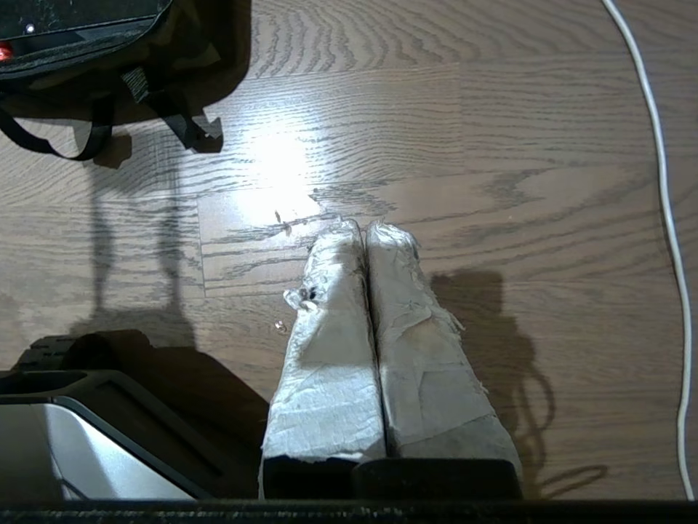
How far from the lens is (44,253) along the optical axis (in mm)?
580

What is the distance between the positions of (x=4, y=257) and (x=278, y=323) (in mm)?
370

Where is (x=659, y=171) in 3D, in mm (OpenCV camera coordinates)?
(360, -105, 560)

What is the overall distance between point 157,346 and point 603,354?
55.4 cm

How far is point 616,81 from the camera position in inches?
21.95

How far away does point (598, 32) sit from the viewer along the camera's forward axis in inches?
21.84

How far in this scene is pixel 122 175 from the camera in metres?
0.57

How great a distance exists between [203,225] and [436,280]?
29.6 cm

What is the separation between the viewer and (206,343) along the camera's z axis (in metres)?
0.59

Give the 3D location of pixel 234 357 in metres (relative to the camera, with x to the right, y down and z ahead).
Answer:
(-0.147, 0.122, 0.588)

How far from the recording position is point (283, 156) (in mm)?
571

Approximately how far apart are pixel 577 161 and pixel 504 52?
154mm

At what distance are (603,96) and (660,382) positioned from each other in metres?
0.35

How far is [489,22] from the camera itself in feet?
1.83

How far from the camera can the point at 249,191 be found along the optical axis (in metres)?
0.57

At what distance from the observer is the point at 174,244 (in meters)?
0.58

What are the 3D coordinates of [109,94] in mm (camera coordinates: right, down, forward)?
(-272, -189, 513)

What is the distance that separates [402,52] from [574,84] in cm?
20.4
